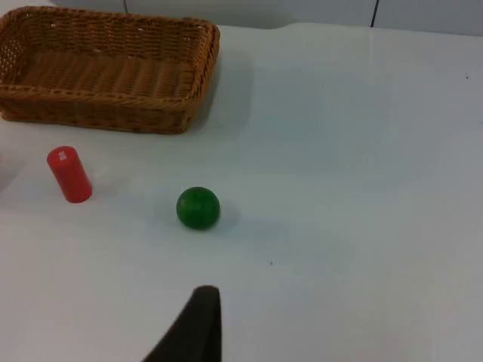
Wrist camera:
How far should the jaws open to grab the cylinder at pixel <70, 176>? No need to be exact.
That'd be about 3cm.

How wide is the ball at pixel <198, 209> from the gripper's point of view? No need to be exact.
roughly 4cm

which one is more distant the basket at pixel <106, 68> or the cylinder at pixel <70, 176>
The basket is deeper.

